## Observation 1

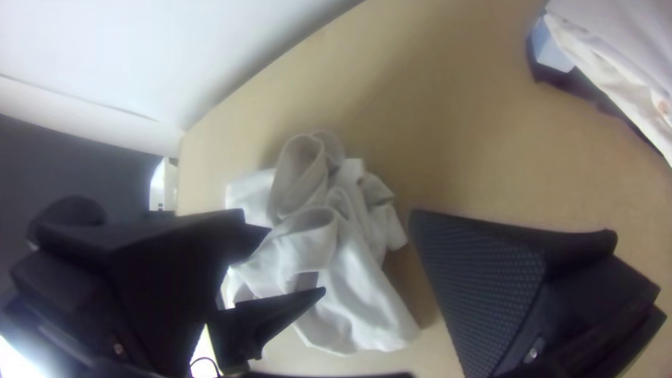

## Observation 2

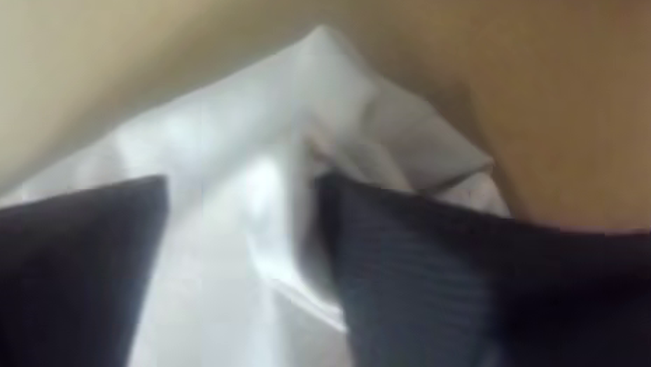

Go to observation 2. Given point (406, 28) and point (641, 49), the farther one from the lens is point (406, 28).
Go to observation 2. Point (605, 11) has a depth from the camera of 12.2 cm.
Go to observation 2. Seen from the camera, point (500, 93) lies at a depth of 14.1 cm.
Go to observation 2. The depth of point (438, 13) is 14.5 cm.
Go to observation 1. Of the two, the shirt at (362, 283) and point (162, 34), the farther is point (162, 34).
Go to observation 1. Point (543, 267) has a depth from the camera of 4.3 cm.
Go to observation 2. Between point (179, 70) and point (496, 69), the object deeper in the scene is point (179, 70).
